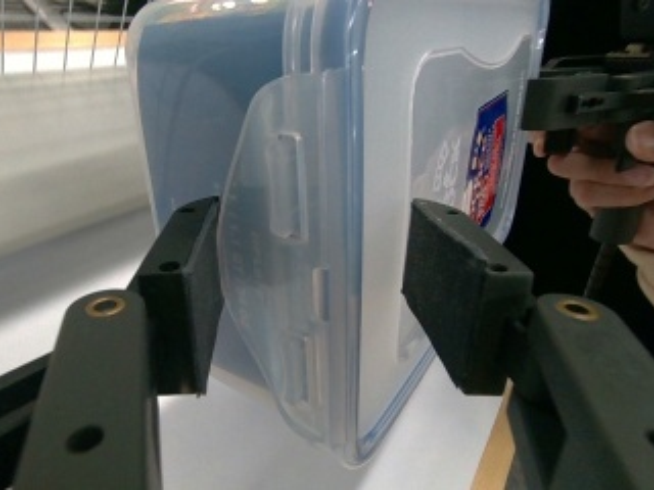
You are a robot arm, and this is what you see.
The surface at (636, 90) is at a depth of 220 mm.
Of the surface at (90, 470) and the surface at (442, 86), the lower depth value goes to the surface at (90, 470).
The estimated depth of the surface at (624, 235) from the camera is 305 mm.
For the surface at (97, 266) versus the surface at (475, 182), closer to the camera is the surface at (475, 182).
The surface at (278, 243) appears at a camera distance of 113 mm.
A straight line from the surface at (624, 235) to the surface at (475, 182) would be 150 mm long.
